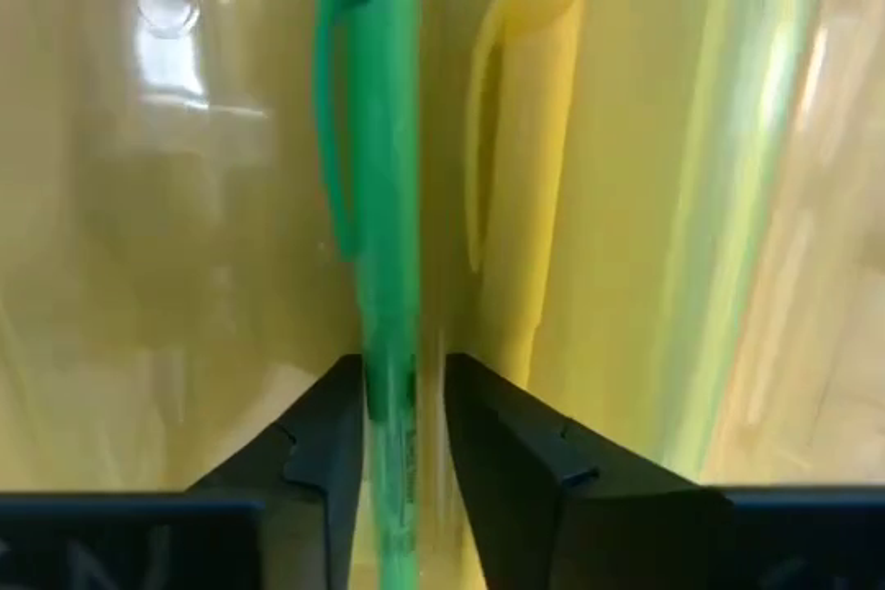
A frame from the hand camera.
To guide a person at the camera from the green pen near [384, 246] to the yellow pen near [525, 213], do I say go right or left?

right

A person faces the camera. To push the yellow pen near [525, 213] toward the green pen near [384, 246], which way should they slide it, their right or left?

right

